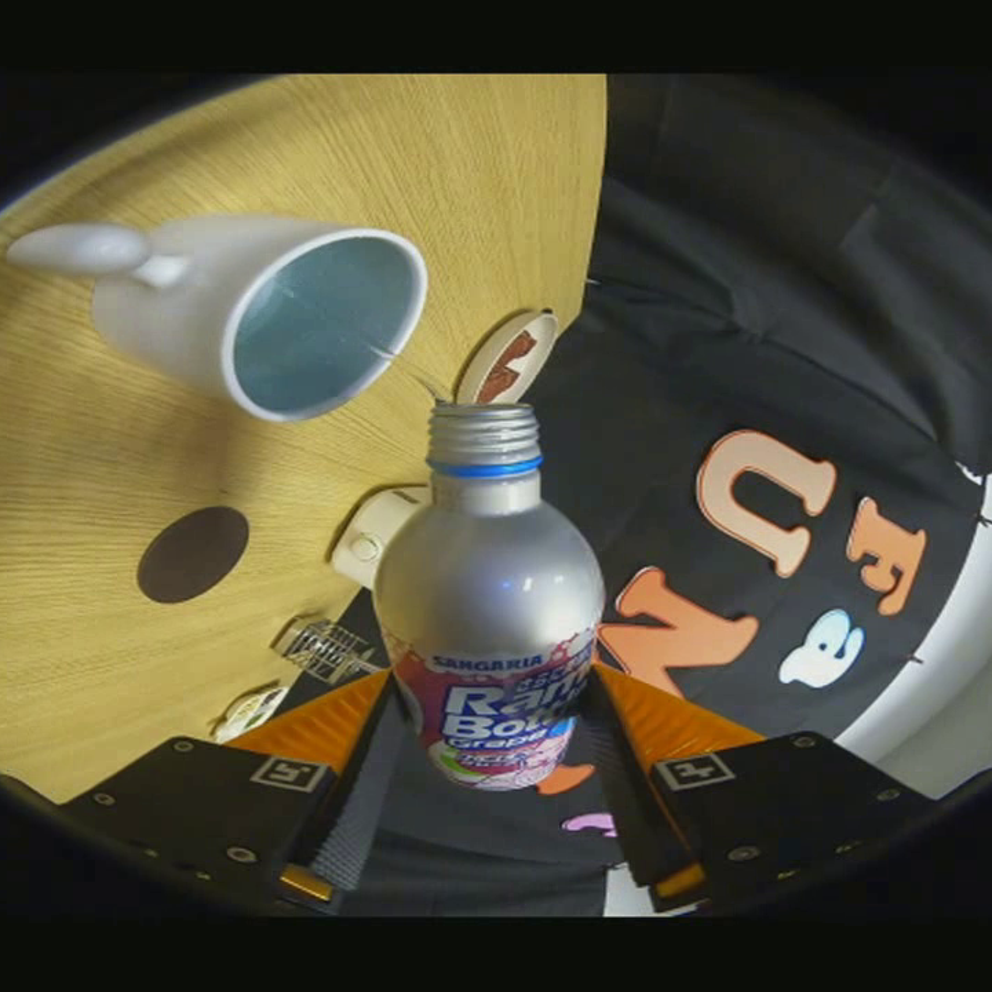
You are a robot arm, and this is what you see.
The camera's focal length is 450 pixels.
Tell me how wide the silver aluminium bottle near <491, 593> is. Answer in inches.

About 2.4 in across.

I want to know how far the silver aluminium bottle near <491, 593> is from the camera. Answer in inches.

About 4.0 in.

